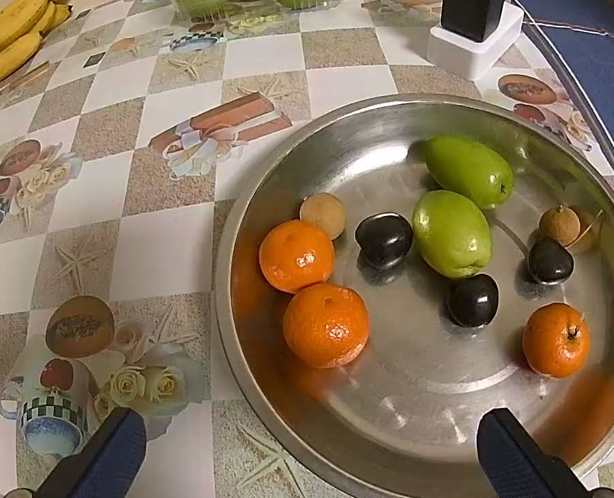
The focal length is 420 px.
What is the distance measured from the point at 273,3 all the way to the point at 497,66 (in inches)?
8.40

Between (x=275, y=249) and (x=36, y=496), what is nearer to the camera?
(x=36, y=496)

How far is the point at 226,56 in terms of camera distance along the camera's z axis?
0.336 meters

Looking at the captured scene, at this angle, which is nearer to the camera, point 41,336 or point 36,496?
point 36,496

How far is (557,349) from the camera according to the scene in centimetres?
16.9

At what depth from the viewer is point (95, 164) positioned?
0.292 m

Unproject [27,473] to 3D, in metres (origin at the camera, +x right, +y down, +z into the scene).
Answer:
(-0.169, 0.129, 0.182)

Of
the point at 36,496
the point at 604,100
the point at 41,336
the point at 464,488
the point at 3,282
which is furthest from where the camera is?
the point at 604,100

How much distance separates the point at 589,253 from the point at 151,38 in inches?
16.72

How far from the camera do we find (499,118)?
0.238 meters

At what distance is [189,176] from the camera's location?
0.898 feet

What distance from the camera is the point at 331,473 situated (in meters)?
0.148

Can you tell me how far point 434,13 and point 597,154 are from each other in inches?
8.17

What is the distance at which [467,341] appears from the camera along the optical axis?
0.203m

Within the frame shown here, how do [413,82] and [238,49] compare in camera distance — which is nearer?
[413,82]

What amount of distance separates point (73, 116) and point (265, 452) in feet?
1.072

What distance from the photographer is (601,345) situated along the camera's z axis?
186 mm

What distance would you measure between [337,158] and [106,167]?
0.572ft

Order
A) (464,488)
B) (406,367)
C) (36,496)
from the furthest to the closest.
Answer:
(406,367)
(464,488)
(36,496)

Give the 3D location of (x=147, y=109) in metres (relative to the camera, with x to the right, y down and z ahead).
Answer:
(-0.130, -0.117, 0.313)

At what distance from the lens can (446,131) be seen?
0.252 metres

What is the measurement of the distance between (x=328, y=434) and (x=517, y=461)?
111 millimetres

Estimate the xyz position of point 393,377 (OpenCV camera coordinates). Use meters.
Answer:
(0.043, 0.063, 0.198)
